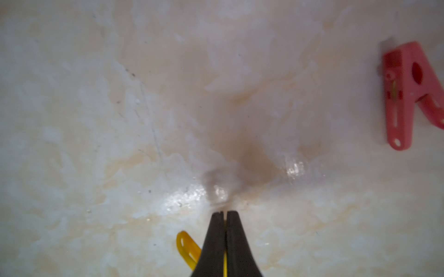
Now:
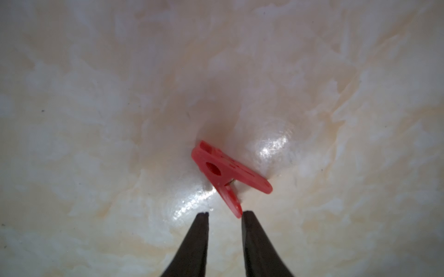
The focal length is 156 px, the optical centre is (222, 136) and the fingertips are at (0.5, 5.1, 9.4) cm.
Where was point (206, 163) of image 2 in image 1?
[412, 64]
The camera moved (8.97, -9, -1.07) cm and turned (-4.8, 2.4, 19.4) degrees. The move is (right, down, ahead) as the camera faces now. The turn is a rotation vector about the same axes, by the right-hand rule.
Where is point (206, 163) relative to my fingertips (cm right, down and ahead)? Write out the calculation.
In image 1: (412, 64)
Lens distortion: small
Without the rotation = (412, 64) rotated by (4.8, -2.4, -19.4) degrees = (371, -9)
Shift in y = -9 - 163 = -172 px
Pixels from centre = -9 - 136 = -145 px
Depth = (focal length × move down - pixels from centre × move ahead) / shift = (156 × (-9) - (-145) × (-1.07)) / (-172) = (-1404 - 155.15) / (-172) = -1559.15 / (-172) = 9.1 cm
Right of the camera = (x - centre x) × depth / focal length = (206 - 222) × 9.1 / 156 = -0.9 cm
Down from the camera = (y - centre y) × depth / focal length = (163 - 136) × 9.1 / 156 = 1.6 cm
Offset = (right, down, depth) - fingertips = (-0.9, 1.6, 9.1) - (0.5, 5.1, 9.4) = (-1.4, -3.5, -0.3) cm
If I closed now, would that point be between the fingertips? no
